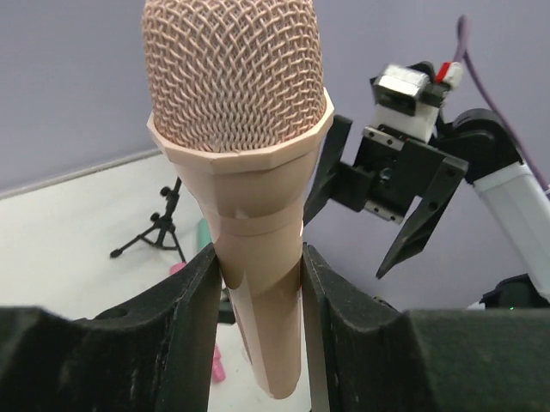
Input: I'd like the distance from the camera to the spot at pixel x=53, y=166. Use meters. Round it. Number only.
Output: 0.74
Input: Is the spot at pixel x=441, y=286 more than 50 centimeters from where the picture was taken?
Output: Yes.
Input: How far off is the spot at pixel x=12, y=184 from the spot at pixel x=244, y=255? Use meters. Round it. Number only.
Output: 0.78
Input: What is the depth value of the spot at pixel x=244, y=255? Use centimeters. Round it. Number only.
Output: 12
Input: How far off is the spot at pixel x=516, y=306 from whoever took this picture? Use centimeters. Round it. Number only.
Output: 43
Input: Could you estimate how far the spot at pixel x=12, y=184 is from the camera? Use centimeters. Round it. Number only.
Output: 68
